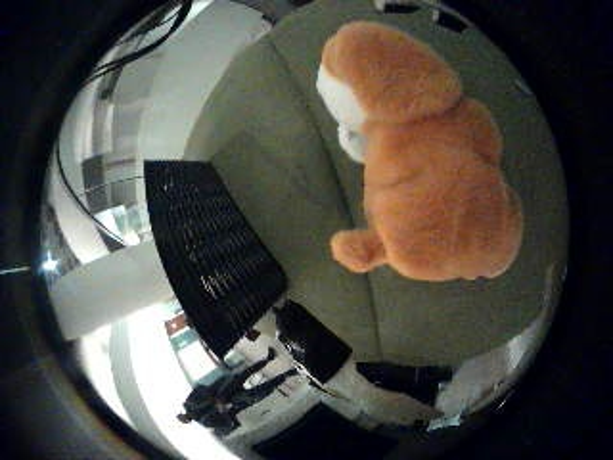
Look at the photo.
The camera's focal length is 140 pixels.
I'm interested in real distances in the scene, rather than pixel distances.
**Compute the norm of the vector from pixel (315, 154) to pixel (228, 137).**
about 7.8 in

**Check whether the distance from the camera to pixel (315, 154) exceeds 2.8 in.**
yes

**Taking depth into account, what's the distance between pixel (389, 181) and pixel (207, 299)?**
about 7.4 in

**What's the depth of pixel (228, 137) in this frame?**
about 9.0 in

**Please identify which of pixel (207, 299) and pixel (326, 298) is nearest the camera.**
pixel (207, 299)

